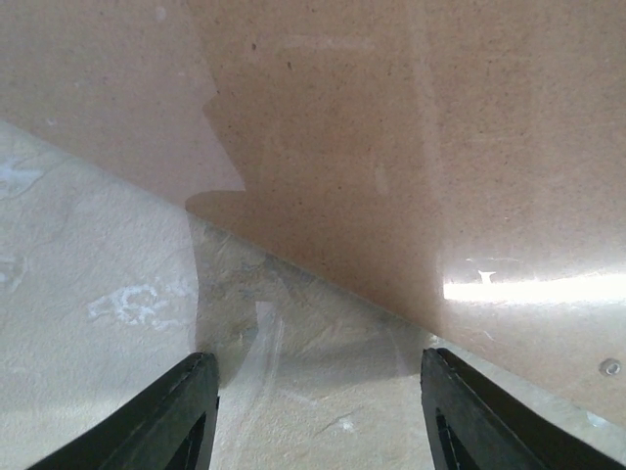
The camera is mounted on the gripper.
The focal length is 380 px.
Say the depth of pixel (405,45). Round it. about 0.07 metres
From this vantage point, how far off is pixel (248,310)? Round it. about 0.09 metres
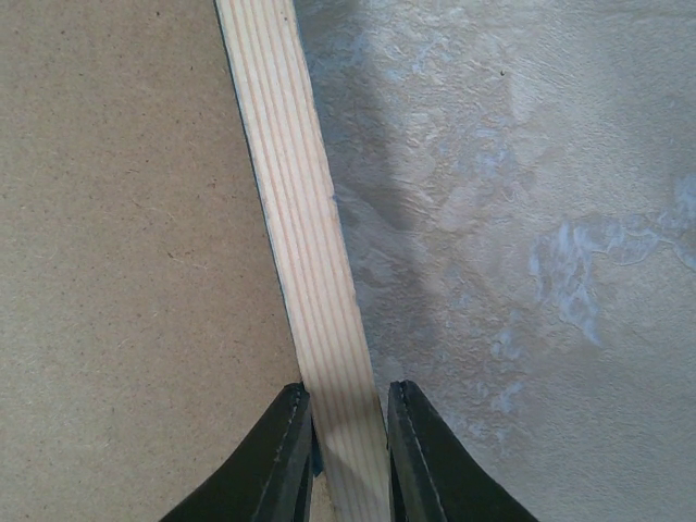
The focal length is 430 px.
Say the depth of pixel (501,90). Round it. about 0.10 metres
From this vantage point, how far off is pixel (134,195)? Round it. about 0.10 metres
